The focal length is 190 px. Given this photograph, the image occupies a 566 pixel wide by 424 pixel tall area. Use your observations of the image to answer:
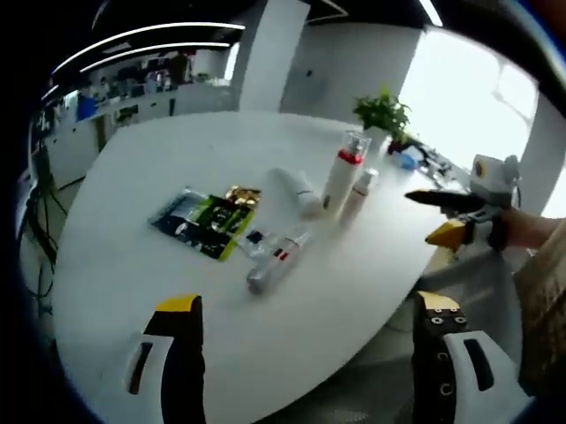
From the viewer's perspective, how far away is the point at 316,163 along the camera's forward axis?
0.550m

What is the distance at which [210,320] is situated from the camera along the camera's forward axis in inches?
6.63

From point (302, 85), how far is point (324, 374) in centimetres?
344.6

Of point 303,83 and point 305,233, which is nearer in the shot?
point 305,233

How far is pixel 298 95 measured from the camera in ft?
9.042

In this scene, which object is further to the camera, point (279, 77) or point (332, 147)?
point (279, 77)

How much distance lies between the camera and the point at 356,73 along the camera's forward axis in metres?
1.989

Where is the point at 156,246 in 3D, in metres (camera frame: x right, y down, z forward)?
(-0.211, 0.042, 0.211)

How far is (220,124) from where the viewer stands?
68.7 cm

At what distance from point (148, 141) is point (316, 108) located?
9.194 ft

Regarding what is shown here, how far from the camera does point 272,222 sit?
31.4 cm

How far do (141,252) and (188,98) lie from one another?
1131 mm

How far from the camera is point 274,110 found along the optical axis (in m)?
2.668

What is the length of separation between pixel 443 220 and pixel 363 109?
73.0 centimetres

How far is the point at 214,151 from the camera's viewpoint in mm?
468

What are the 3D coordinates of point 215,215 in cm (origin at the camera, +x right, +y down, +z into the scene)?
(-14.1, -0.2, 28.7)

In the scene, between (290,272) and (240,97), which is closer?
(290,272)

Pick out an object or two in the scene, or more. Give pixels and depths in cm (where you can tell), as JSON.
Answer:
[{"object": "green sachet", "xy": [205, 225], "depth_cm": 26.6}, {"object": "clear-capped bottle", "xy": [276, 262]}, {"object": "white tube", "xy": [294, 191], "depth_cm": 37.0}, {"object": "smaller white bottle", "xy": [356, 195], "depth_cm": 30.0}, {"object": "potted plant", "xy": [382, 116], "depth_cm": 82.6}, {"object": "gold packet", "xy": [240, 195], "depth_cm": 34.6}]
